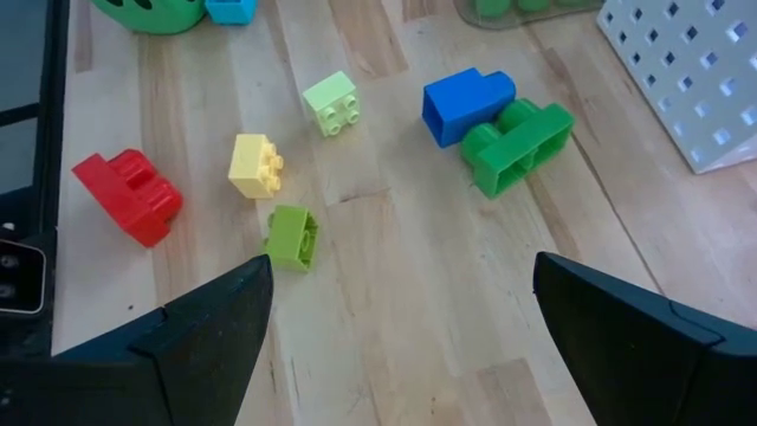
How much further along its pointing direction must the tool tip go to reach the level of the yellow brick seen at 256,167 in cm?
About 13.7 centimetres.
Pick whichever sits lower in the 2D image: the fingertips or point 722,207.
The fingertips.
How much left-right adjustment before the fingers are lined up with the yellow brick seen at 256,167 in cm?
Left 8.6 centimetres.
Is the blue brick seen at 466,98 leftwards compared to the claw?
No.
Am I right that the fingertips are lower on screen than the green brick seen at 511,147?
Yes.
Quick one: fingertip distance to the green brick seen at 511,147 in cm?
About 15.0 centimetres.
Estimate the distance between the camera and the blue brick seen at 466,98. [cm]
About 24.6 centimetres.
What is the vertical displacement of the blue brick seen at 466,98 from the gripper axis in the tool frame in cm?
Up 3.6 centimetres.
